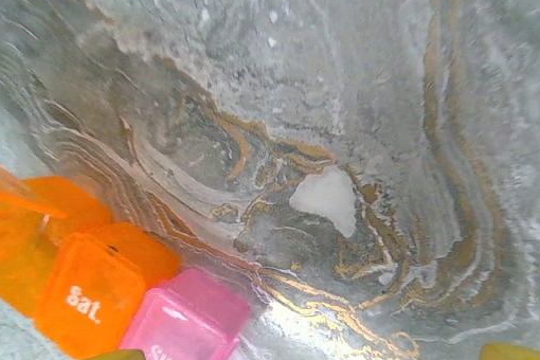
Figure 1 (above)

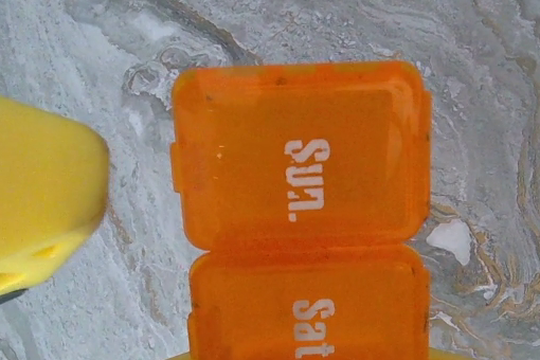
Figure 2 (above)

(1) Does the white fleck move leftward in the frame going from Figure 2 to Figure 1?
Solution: Yes.
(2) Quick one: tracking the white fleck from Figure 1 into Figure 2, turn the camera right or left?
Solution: Right.
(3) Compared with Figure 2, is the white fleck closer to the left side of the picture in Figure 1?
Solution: Yes.
